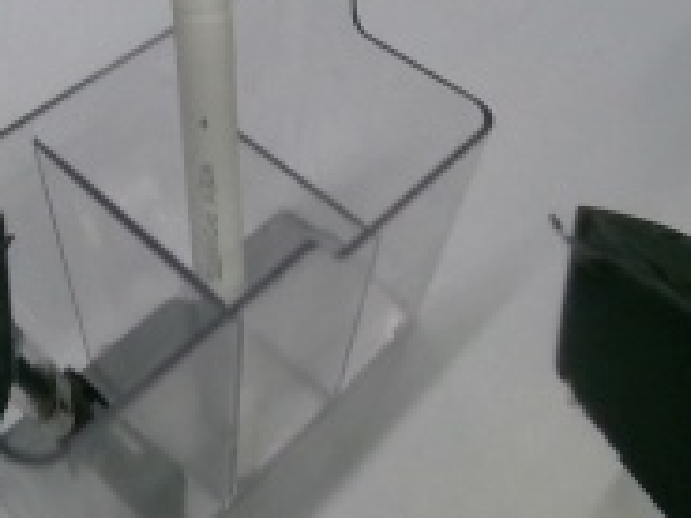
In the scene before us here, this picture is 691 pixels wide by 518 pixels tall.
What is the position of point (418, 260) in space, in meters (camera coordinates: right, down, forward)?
(0.017, 0.000, 0.213)

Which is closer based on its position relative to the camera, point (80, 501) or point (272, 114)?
point (80, 501)

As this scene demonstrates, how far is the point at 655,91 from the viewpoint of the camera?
335 mm

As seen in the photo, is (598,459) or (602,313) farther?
(598,459)

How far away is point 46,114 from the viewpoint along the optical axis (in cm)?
15.5

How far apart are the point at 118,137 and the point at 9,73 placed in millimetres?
154

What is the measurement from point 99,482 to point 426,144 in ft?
0.374

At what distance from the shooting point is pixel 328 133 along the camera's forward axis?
22.6 centimetres

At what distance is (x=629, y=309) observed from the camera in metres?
0.090

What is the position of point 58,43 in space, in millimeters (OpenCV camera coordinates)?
(-117, -88, 313)

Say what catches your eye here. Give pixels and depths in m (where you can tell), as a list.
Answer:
- clear organizer (234, 309)
- white pen (208, 103): 0.172 m

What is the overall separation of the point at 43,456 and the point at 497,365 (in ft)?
0.535

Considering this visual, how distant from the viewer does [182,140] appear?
17.9 cm

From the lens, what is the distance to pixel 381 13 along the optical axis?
1.132 feet

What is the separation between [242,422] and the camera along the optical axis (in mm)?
175

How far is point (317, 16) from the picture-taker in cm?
20.4

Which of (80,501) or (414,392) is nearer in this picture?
(80,501)

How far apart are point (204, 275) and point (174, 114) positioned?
39 mm
